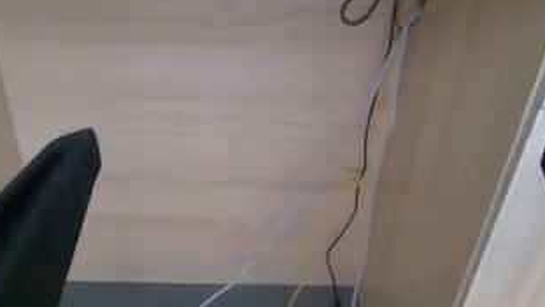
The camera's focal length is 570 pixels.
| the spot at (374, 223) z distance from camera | 1190 millimetres. |
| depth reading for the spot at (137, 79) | 1057 millimetres. |
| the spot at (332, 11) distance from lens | 977 millimetres. |
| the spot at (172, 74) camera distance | 1050 millimetres. |
